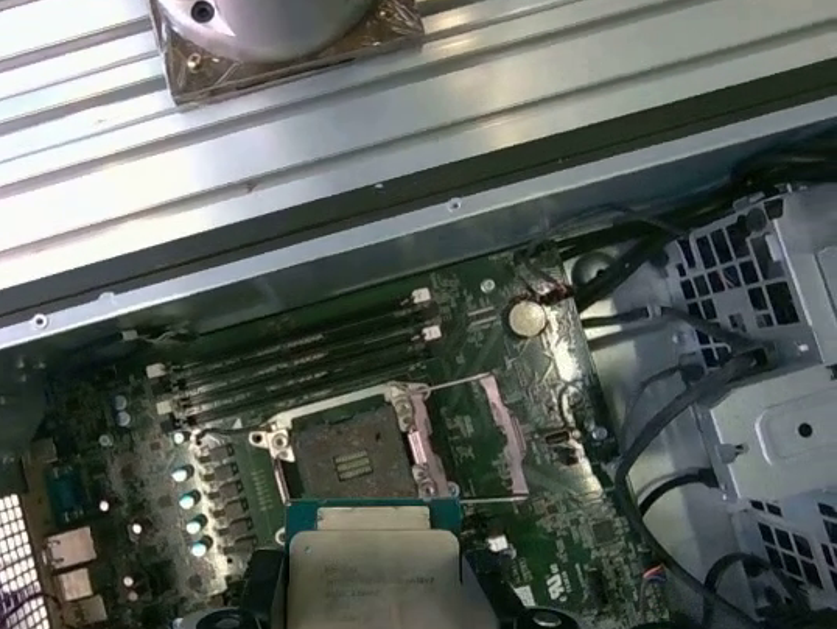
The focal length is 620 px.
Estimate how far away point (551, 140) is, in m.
0.197
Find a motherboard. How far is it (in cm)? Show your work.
Position in the image: (444, 382)
Edges: (43, 552), (612, 434)
Span in the image = sqrt((612 - 43)^2 + (552 - 434)^2) = 581 px
True span ≈ 30.4 cm
Distance from the camera = focal length * true span / span in the image = 620 * 30.4 / 581 = 32.4 cm
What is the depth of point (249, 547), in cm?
33.4
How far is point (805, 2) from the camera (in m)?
0.371
